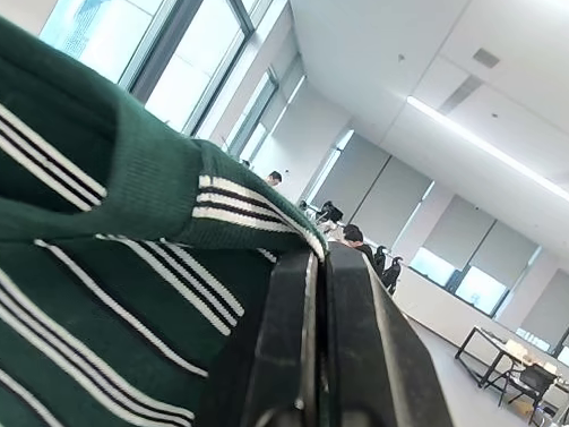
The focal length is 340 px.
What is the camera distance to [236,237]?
90 millimetres

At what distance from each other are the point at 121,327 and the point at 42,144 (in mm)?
57

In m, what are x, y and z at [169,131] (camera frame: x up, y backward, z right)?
(0.020, -0.091, -0.029)

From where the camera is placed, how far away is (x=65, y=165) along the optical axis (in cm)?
9.5

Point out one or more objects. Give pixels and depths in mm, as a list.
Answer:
- T-shirt (70, 252): 110 mm

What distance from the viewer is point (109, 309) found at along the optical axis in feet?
0.366

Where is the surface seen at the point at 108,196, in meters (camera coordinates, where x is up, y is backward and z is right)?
(0.004, -0.083, -0.040)

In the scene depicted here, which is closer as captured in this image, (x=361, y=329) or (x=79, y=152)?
(x=361, y=329)

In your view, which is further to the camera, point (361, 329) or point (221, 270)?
point (221, 270)

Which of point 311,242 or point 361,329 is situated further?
point 311,242

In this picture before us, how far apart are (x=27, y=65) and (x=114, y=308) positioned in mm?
69

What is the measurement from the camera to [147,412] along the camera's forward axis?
11.0cm

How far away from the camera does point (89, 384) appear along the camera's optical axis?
0.113 meters

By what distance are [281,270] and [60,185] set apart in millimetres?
65

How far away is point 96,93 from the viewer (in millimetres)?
90

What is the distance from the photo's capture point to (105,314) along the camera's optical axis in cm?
11.2

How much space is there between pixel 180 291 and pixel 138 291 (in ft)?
0.046

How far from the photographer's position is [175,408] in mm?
106
